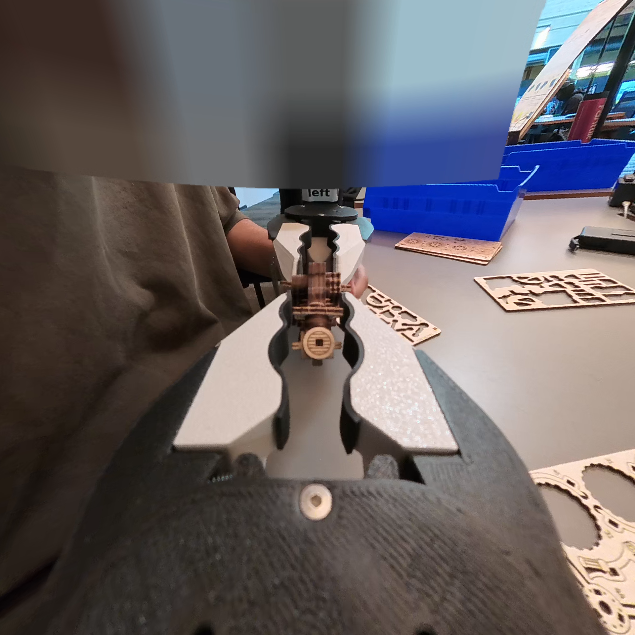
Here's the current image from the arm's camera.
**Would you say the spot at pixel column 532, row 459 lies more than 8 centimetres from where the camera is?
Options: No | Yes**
Yes

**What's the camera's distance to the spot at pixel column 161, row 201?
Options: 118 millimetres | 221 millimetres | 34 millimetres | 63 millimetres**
221 millimetres

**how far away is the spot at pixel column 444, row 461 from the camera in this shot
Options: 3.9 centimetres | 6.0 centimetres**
6.0 centimetres

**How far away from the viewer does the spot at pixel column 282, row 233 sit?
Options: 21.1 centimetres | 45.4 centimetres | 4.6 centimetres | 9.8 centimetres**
21.1 centimetres

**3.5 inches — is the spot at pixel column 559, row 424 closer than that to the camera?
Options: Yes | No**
No

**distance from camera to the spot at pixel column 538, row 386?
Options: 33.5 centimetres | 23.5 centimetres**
23.5 centimetres

